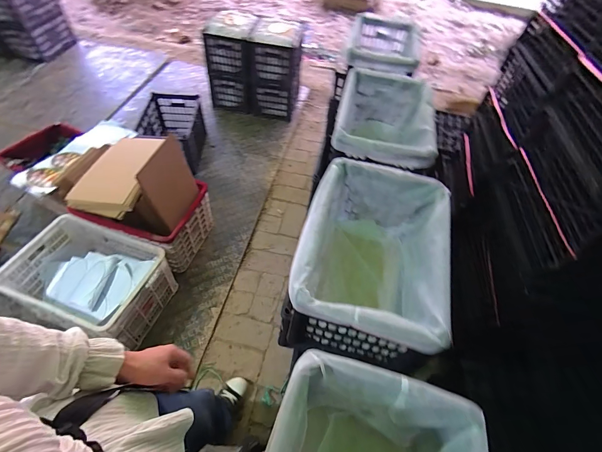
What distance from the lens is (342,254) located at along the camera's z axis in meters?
0.928

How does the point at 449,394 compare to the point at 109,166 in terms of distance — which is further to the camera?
the point at 109,166

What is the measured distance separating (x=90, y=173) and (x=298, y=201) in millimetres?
984

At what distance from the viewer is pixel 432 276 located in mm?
671

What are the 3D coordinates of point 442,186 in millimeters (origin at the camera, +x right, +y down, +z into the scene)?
(373, -103, 802)

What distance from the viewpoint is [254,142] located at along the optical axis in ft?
6.657

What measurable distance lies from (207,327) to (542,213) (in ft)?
4.145

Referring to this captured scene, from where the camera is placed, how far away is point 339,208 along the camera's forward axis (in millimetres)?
946

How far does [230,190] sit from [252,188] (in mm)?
128

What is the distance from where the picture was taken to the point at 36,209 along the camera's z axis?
162.4 cm

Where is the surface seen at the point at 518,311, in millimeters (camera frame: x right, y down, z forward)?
(676, 266, 948)

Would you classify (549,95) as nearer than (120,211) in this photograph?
Yes

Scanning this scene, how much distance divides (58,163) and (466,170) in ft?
5.976

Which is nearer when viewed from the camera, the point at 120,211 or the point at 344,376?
the point at 344,376

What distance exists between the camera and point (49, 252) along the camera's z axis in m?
1.234

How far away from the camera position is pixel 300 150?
6.705ft

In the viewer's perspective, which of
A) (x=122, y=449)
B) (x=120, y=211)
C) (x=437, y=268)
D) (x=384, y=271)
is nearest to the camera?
(x=122, y=449)

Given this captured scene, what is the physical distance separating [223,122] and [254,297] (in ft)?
4.428

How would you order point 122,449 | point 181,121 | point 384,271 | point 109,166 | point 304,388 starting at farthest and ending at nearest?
point 181,121 > point 109,166 > point 384,271 > point 304,388 > point 122,449

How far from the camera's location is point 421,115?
1066 mm

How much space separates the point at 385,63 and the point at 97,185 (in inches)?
51.96

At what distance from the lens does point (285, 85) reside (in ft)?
6.789

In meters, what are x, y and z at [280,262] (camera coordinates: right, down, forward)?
(-0.102, 0.181, 1.501)
